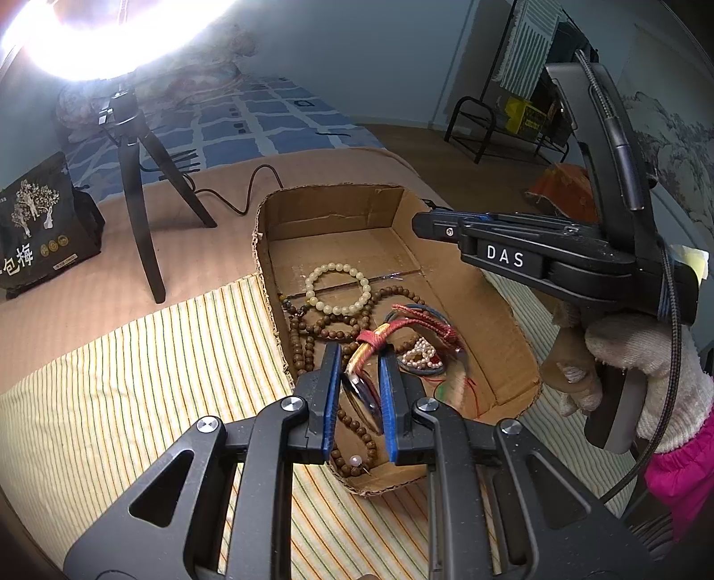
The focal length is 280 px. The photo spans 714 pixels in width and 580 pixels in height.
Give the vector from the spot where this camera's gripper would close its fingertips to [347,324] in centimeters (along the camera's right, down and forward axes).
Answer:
(-0.9, 0.3, 11.1)

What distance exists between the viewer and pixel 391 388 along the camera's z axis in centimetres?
8.7

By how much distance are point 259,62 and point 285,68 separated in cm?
15.0

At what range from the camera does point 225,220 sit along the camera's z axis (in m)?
0.310

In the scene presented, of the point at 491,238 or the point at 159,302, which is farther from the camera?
the point at 159,302

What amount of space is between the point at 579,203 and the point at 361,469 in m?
1.547

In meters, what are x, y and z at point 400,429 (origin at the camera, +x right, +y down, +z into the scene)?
(0.012, 0.042, 0.069)

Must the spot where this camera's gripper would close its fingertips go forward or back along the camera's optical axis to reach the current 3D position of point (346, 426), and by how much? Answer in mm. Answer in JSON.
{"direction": "forward", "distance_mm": 50}

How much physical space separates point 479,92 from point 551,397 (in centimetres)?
228.0

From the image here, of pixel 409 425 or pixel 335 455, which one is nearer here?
pixel 409 425

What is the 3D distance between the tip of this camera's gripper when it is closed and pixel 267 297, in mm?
76

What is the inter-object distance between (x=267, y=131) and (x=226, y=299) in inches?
18.58

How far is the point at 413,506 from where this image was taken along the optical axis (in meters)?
0.152

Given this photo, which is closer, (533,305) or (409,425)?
(409,425)

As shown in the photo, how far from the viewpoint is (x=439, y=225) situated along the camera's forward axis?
17.0cm

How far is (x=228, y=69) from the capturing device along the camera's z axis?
64.2 cm

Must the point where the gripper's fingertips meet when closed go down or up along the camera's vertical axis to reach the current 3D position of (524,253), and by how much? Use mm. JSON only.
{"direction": "up", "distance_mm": 46}

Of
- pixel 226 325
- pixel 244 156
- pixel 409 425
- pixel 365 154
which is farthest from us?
pixel 365 154

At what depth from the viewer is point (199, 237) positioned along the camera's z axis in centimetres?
28.7

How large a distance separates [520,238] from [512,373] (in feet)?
0.509

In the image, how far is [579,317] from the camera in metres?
0.103

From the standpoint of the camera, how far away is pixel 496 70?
1164mm

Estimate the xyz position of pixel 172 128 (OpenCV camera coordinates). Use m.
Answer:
(-0.494, -0.408, 0.521)

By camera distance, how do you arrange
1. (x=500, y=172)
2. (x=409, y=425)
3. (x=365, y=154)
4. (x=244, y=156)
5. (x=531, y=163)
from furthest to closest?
(x=531, y=163) > (x=500, y=172) > (x=365, y=154) > (x=244, y=156) > (x=409, y=425)

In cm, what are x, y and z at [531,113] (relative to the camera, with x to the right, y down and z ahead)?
(126.2, -122.6, 142.2)

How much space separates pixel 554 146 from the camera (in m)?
1.955

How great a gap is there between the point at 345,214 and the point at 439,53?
6.025 feet
